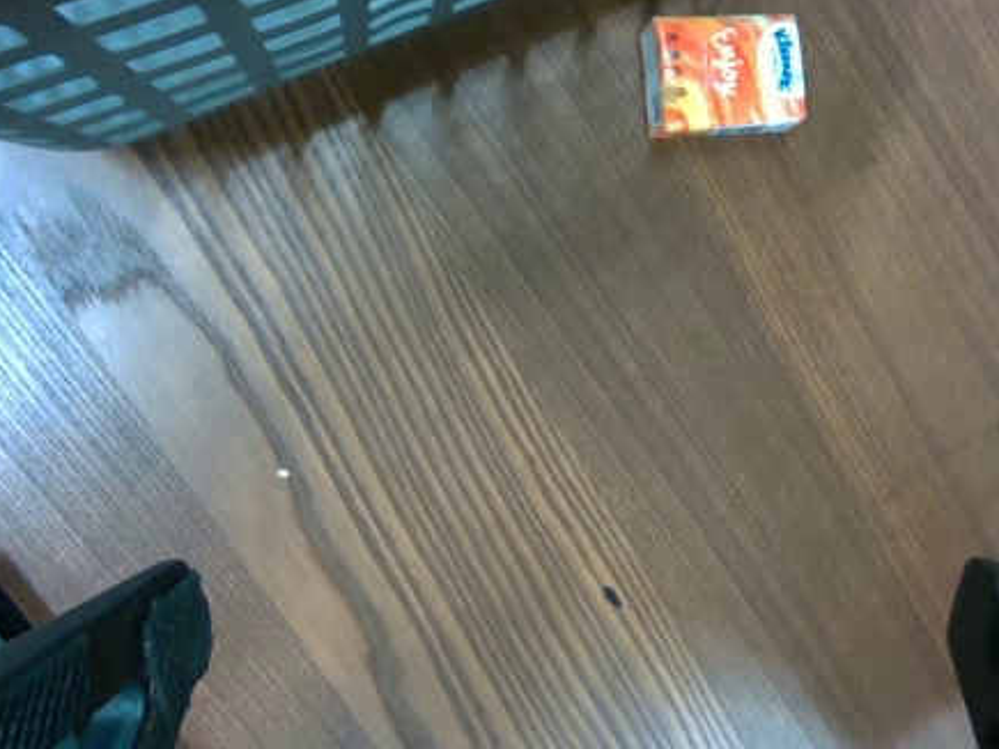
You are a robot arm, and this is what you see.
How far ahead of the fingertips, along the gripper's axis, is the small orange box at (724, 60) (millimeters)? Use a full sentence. For the fingertips to be even with the small orange box at (724, 60), the arm must advance 297 millimeters.
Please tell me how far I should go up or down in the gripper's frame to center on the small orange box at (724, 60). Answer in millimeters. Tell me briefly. It's 35 millimeters up.
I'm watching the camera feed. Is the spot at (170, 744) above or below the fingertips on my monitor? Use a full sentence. The spot at (170, 744) appears below the fingertips in the 2D image.
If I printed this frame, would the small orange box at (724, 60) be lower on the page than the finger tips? No.
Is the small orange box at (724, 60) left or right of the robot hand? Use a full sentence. From the hand's current position, the small orange box at (724, 60) is to the right.
